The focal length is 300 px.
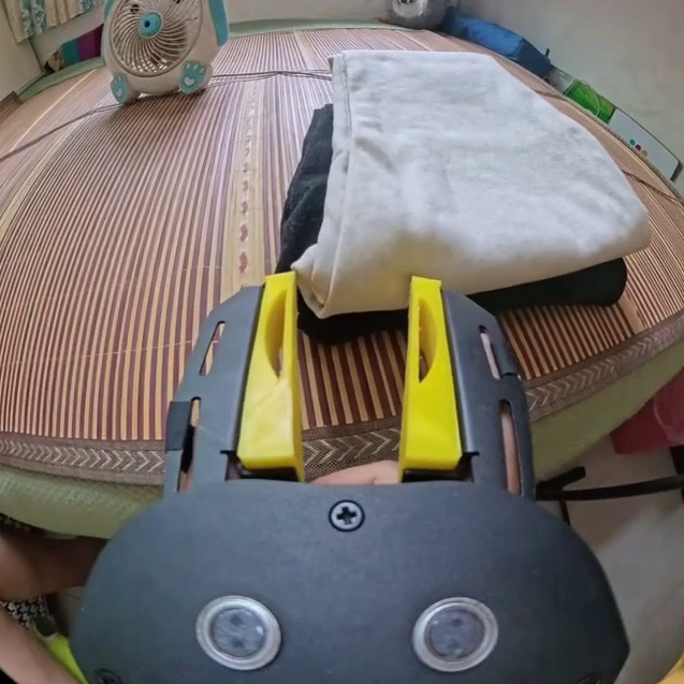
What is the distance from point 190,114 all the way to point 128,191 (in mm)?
251

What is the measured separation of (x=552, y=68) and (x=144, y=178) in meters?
1.583

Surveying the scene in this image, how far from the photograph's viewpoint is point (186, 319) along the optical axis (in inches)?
10.62

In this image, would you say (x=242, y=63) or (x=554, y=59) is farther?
(x=554, y=59)

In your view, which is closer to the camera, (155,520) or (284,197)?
(155,520)

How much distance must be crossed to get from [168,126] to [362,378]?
58.8 centimetres

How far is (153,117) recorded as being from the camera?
44.5 centimetres

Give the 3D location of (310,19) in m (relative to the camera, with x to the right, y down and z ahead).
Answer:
(-0.198, -1.637, 0.966)

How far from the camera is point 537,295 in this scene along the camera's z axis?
0.790ft

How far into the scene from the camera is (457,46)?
30.57 inches

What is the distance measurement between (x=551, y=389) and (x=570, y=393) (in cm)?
2.7

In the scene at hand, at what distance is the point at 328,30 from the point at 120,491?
1.589 m

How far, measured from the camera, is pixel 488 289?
0.211 meters

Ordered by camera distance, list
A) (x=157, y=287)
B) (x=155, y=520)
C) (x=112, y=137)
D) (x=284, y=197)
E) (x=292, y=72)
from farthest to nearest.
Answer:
(x=292, y=72)
(x=112, y=137)
(x=284, y=197)
(x=157, y=287)
(x=155, y=520)

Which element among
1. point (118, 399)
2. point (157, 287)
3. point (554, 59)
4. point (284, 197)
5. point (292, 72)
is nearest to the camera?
point (118, 399)

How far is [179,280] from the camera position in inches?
11.27

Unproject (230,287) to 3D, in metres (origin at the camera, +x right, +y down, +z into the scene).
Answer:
(-0.112, -0.052, 0.286)

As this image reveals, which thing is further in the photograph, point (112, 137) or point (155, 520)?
point (112, 137)

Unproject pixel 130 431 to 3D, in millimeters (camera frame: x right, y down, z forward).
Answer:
(-184, 85, 225)

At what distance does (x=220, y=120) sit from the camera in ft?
1.388

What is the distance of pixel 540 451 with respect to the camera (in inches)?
10.25

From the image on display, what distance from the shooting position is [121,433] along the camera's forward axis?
22.3 cm

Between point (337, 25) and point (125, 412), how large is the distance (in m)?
1.694
